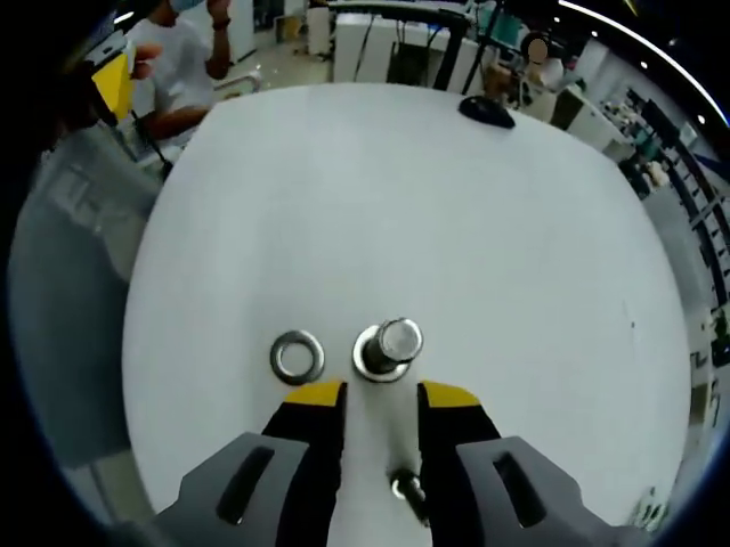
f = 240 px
### Work out whether the surface at (349, 260) or the surface at (519, 162) is the more distant one.
The surface at (519, 162).

### Give me the range from the camera to the surface at (218, 385).
5.0 inches.

### Please compare the surface at (224, 188) and the surface at (496, 417) and say which is nearer to the camera.
The surface at (496, 417).

### Estimate how far from the lens the surface at (228, 323) is.
5.8 inches.

### How far away does the surface at (561, 300) sit from the point where this was shot?
7.3 inches.

### Give the 3D distance separating the surface at (519, 162) and the surface at (228, 323).
15.3 inches.

